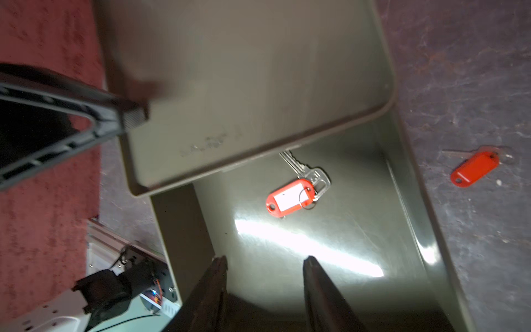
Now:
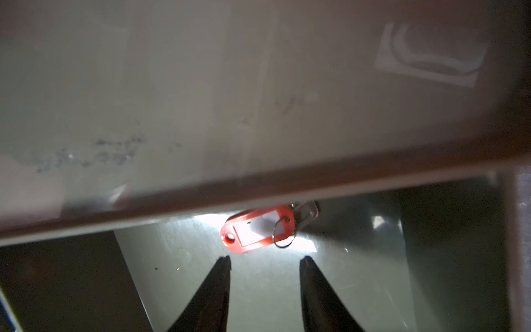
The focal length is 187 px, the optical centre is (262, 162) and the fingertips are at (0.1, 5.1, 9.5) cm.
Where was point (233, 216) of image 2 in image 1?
[273, 191]
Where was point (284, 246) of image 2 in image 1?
[310, 209]
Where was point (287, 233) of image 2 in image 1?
[310, 199]
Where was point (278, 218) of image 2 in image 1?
[302, 188]
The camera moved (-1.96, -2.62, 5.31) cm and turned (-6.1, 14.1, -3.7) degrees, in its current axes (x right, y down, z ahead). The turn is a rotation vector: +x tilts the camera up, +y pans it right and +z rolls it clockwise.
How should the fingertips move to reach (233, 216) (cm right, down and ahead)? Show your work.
Match in image 1: (273, 191)
Lens distortion: small
Corrected for the turn = (273, 191) rotated by (6.1, -14.1, 3.7) degrees = (225, 170)
Shift in y = 170 − 216 = -46 px
Pixels from centre = 170 − 162 = 8 px
Depth = (focal length × move down − pixels from centre × move ahead) ÷ shift = (187 × (-2.62) − 8 × 5.31) ÷ (-46) = (-489.94 − 42.48) ÷ (-46) = -532.42 ÷ (-46) = 11.6 cm
Right of the camera = (x − centre x) × depth ÷ focal length = (233 − 262) × 11.6 ÷ 187 = -1.8 cm
Down from the camera = (y − centre y) × depth ÷ focal length = (216 − 162) × 11.6 ÷ 187 = 3.3 cm
Offset = (right, down, depth) − fingertips = (-1.8, 3.3, 11.6) − (0.1, 5.1, 9.5) = (-1.9, -1.8, 2.1) cm
Between the fingers? no
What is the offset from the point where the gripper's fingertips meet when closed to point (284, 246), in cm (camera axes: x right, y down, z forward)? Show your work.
Match in image 1: (310, 209)
Lens distortion: small
Corrected for the turn = (310, 209) rotated by (6.1, -14.1, 3.7) degrees = (260, 189)
Shift in y = 189 − 246 = -57 px
Pixels from centre = 189 − 162 = 27 px
Depth = (focal length × move down − pixels from centre × move ahead) ÷ shift = (187 × (-2.62) − 27 × 5.31) ÷ (-57) = (-489.94 − 143.37) ÷ (-57) = -633.31 ÷ (-57) = 11.1 cm
Right of the camera ≈ 1.4 cm
Down from the camera ≈ 4.7 cm
Offset = (right, down, depth) − fingertips = (1.4, 4.7, 11.1) − (0.1, 5.1, 9.5) = (1.3, -0.4, 1.6) cm
Between the fingers? no
